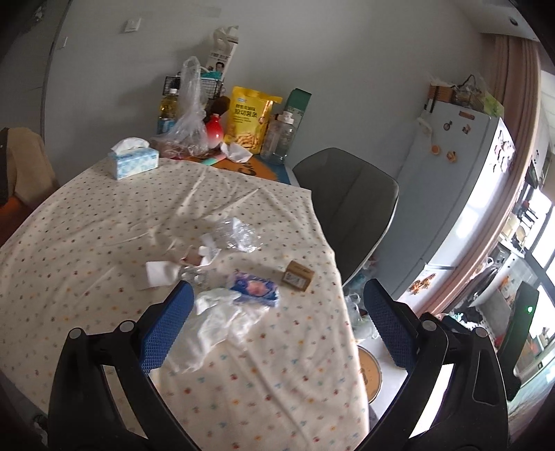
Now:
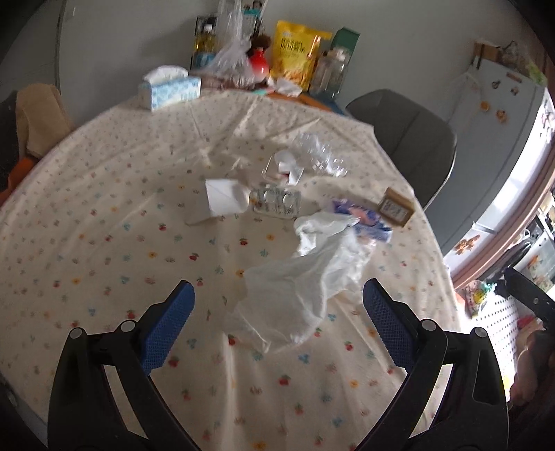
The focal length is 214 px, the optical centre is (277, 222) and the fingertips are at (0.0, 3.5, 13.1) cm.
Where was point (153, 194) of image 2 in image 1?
[115, 265]
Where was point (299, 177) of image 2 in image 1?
[214, 257]
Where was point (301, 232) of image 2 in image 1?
[200, 302]
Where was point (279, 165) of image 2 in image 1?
[200, 248]
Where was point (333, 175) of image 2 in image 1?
[247, 252]
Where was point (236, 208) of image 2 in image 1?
[166, 282]
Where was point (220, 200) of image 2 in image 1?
[155, 276]
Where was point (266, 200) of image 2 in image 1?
[184, 278]
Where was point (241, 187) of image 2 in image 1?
[172, 266]
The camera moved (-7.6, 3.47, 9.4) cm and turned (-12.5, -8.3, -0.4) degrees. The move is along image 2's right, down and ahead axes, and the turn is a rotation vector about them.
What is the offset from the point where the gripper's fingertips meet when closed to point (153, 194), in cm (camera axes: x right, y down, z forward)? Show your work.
Same point in image 1: (115, 265)
Lens distortion: too large to triangulate
Depth ~ 20.1 cm
Right of the camera ~ -13.4 cm
Down from the camera ~ -3.0 cm
Offset = (right, down, depth) - fingertips = (-13.4, -3.0, 20.1) - (0.0, 3.5, 13.1) = (-13.4, -6.5, 7.0) cm
Would closing now pinch that exact spot? no
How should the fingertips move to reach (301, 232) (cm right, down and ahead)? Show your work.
Same point in image 1: (200, 302)
Lens distortion: too large to triangulate
Depth ~ 15.6 cm
Right of the camera = (x - centre x) * depth / focal length = (301 - 277) * 15.6 / 214 = 1.7 cm
Down from the camera = (y - centre y) * depth / focal length = (232 - 222) * 15.6 / 214 = 0.7 cm
Offset = (right, down, depth) - fingertips = (1.7, 0.7, 15.6) - (0.0, 3.5, 13.1) = (1.7, -2.8, 2.5) cm
Would closing now pinch that exact spot? no
